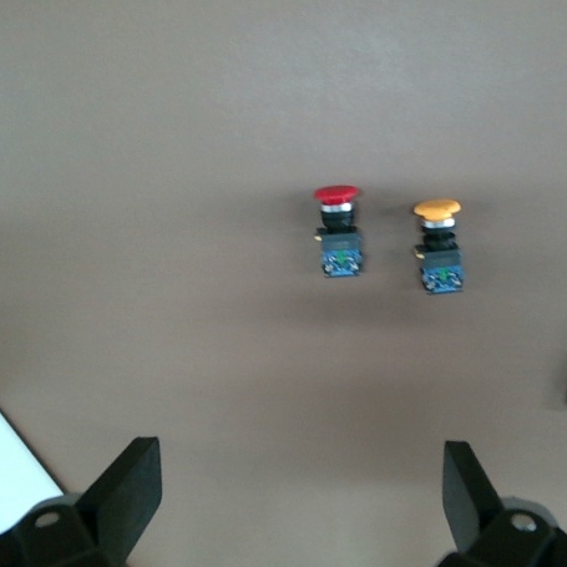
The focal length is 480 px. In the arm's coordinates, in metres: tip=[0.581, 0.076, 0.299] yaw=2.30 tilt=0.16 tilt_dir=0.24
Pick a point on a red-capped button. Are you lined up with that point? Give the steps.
Red-capped button: pixel (330, 195)
Where the gripper would land: (346, 265)
Error right in the image ≈ -0.013 m
Error up in the image ≈ 0.062 m
Image right, in the arm's axes = (cos(yaw), sin(yaw)) = (cos(2.30), sin(2.30)) = (-0.666, 0.746)
Image up, in the arm's axes = (-sin(yaw), cos(yaw)) = (-0.746, -0.666)
Move = error right × image right + error up × image up = -0.013 × (-0.666, 0.746) + 0.062 × (-0.746, -0.666) = (-0.038, -0.051) m
Target = tip + move = (0.581, 0.076) + (-0.038, -0.051) = (0.543, 0.025) m
Length of the move = √((-0.038)² + (-0.051)²) = 0.064 m
Lined up (within 0.02 m)? 0.064 ≥ 0.02, so no
